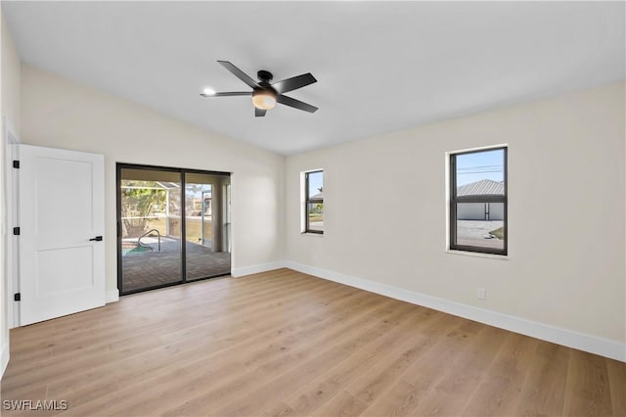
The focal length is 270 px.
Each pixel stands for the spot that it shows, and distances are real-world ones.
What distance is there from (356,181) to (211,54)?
2.86m

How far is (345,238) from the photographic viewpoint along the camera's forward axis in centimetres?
492

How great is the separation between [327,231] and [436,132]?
2587 millimetres

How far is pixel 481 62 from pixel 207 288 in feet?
15.5

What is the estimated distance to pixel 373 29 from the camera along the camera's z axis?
7.14 feet

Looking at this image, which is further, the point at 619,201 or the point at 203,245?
the point at 203,245

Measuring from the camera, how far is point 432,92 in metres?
2.97

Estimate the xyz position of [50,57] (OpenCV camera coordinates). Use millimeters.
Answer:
(-3079, -1772, 3186)

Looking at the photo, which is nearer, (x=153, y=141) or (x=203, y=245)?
(x=153, y=141)

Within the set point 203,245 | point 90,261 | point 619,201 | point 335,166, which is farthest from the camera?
point 203,245

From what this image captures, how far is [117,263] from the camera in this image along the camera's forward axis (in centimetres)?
411

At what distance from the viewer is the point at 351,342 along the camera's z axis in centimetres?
282

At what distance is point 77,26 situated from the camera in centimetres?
266

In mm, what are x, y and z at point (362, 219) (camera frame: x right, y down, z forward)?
(840, 191, 4621)

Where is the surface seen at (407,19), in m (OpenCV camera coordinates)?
(0.71, -1.41, 2.03)

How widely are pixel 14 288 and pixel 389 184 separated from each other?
16.4 feet

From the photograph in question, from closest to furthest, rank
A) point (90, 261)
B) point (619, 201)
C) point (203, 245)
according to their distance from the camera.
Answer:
point (619, 201), point (90, 261), point (203, 245)

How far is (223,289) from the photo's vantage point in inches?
179

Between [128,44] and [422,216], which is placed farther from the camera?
[422,216]

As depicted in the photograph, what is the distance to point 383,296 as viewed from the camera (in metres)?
4.25

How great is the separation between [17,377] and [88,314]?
54.3 inches

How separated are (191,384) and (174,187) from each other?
3.56 m

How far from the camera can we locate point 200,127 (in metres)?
4.89
